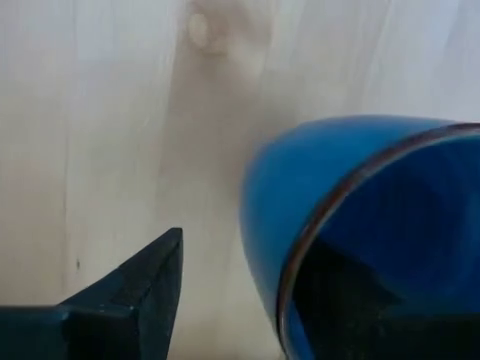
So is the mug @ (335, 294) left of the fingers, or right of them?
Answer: Right.
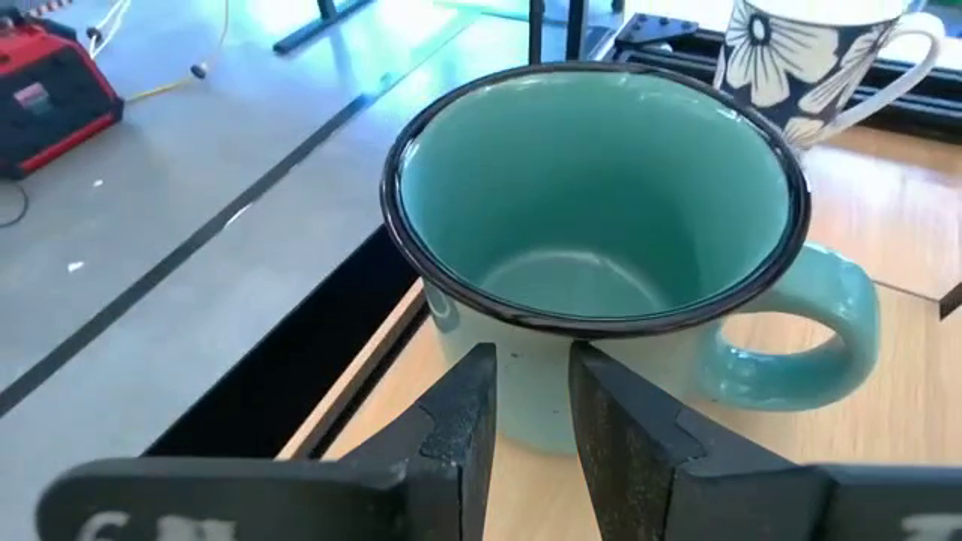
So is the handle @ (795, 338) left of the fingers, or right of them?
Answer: Right.
